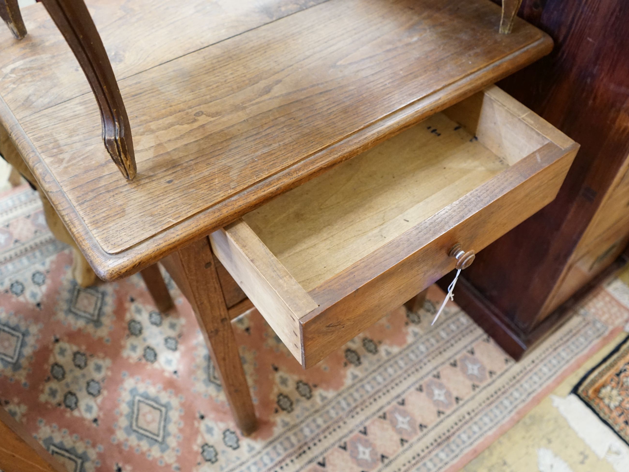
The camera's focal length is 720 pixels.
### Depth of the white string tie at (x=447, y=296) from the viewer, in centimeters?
90.6 centimeters

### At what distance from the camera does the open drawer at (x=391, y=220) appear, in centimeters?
92.0 centimeters

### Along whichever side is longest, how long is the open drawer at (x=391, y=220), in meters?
0.428 meters

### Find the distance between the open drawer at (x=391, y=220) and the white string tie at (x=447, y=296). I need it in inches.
4.7 inches

